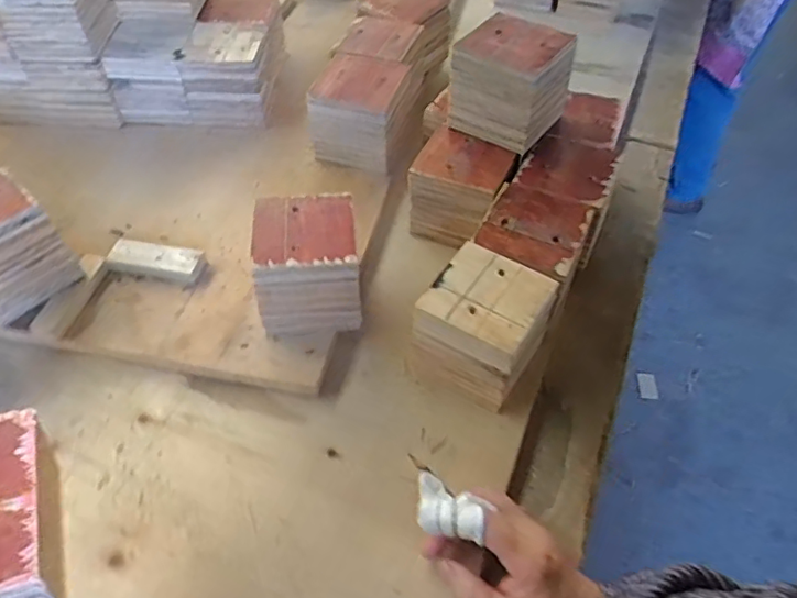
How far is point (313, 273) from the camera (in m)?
0.54
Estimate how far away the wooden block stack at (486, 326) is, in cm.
56.7
